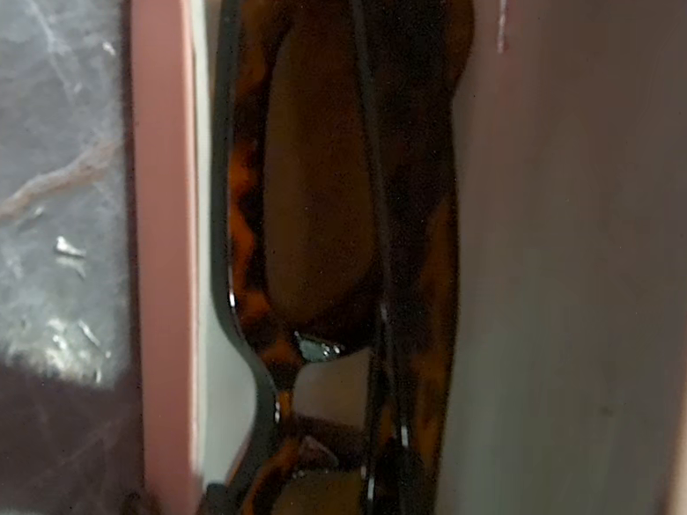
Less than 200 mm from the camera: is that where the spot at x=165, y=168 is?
yes

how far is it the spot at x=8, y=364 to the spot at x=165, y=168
around 34 mm

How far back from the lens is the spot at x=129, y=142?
around 84 mm

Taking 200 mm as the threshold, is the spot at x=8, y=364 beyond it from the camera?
no

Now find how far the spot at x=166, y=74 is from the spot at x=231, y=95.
around 11 mm

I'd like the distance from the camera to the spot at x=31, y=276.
around 77 mm

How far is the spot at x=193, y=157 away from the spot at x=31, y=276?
around 28 mm

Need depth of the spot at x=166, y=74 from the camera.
around 77 mm

